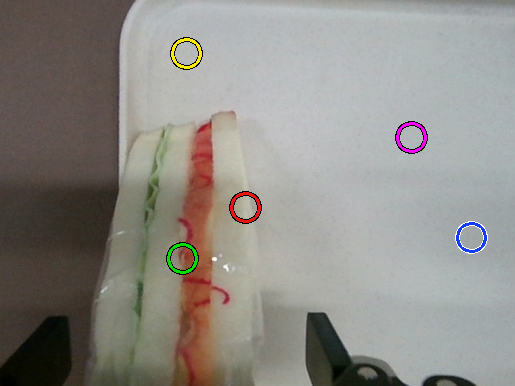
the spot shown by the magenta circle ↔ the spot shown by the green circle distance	13 centimeters
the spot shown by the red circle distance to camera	14 centimeters
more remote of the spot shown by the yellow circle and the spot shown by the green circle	the spot shown by the yellow circle
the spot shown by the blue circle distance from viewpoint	21 centimeters
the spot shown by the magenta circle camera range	20 centimeters
